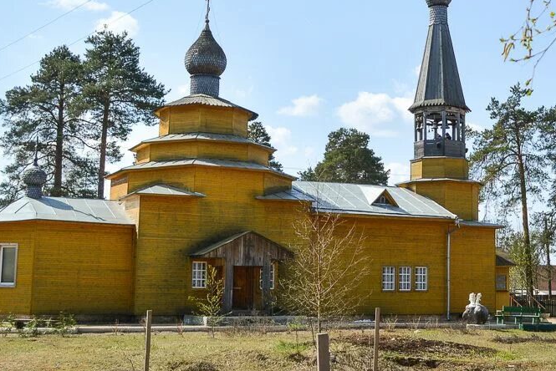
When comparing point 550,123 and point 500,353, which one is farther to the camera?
point 550,123

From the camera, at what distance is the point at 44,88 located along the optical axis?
41.4 metres

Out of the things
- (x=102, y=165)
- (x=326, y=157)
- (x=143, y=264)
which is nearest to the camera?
(x=143, y=264)

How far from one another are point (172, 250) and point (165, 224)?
3.01 feet

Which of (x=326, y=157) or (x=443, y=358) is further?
(x=326, y=157)

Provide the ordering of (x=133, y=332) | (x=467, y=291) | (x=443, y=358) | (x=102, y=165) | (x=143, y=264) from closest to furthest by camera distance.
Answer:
(x=443, y=358), (x=133, y=332), (x=143, y=264), (x=467, y=291), (x=102, y=165)

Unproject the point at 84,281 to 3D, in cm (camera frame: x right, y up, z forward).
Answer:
(-643, -316, 2742)

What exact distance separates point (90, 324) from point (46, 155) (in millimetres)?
17424

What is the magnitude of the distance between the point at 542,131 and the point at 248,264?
84.3ft

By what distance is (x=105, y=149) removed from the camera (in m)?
41.8

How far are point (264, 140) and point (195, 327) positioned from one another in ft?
115

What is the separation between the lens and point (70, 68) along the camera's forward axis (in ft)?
134

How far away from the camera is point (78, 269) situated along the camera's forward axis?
27370mm

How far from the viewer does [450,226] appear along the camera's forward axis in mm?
33326

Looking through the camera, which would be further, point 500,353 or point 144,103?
point 144,103

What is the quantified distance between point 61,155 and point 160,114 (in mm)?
12427

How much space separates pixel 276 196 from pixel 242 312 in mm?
4469

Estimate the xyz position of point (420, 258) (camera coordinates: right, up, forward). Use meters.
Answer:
(5.74, -2.92, 32.72)

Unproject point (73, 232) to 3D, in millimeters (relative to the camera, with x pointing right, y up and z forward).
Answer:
(-6800, -1560, 27451)

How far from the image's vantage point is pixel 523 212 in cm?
4633

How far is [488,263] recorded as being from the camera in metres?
34.2

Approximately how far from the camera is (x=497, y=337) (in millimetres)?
23700

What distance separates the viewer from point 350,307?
29071 millimetres
